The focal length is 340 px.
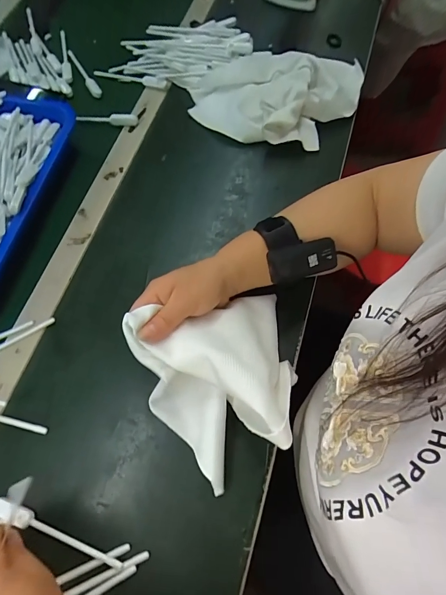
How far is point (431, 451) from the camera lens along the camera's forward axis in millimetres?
226

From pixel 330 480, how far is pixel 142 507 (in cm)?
18.5

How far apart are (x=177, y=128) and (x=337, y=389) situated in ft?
1.41

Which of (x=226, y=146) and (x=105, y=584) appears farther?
(x=226, y=146)

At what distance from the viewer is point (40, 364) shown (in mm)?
398

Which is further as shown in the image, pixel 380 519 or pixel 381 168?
pixel 381 168

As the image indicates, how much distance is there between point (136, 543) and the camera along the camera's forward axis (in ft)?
1.06

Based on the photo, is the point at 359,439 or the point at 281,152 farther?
the point at 281,152

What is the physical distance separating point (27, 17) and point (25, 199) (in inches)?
19.22

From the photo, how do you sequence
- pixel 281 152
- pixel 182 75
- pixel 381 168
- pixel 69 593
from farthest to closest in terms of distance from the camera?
pixel 182 75
pixel 281 152
pixel 381 168
pixel 69 593

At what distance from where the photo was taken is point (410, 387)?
25.2 cm

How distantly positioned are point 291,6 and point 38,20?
1.595 feet

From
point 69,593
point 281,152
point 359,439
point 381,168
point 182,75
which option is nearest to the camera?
point 359,439

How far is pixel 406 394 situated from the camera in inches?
9.97

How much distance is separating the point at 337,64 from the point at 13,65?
0.57 meters

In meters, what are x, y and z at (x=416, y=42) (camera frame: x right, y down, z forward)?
(0.543, -0.717, 0.961)

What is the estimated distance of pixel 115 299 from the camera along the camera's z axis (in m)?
0.44

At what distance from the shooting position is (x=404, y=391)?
25.3cm

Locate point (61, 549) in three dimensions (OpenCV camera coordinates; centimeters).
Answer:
(-15.2, 23.7, 32.0)

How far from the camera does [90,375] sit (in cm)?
39.2

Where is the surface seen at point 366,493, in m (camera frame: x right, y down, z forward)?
(0.101, 0.139, 0.242)

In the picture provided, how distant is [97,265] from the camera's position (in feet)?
1.46

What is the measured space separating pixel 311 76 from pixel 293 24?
18.4 centimetres
